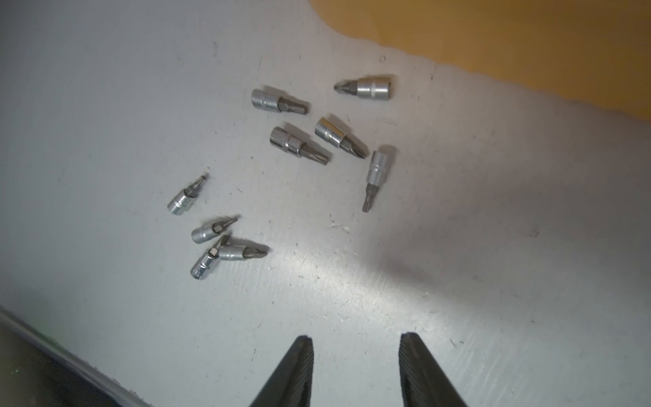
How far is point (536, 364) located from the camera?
0.423 ft

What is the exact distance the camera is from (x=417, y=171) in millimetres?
131

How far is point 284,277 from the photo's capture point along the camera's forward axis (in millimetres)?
154

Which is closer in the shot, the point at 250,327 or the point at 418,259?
the point at 418,259

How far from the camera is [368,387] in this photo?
0.150m

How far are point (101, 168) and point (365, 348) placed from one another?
23.2 centimetres

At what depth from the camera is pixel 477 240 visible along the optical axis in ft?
0.421

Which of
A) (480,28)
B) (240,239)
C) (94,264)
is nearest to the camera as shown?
(480,28)

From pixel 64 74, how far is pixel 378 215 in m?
0.255

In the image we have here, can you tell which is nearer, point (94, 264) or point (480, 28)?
point (480, 28)

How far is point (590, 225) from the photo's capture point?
0.386 feet

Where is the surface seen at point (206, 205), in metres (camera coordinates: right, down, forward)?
(-0.090, -0.003, 0.162)

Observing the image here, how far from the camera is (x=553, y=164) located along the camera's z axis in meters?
0.118

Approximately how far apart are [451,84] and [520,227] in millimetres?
81

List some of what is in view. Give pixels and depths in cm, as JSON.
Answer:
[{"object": "blurred box", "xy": [510, 45], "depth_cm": 11.4}]

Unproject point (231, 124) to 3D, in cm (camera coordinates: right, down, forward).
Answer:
(-6.8, -5.3, 15.1)

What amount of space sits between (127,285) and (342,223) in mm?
184

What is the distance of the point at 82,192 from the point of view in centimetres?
18.1
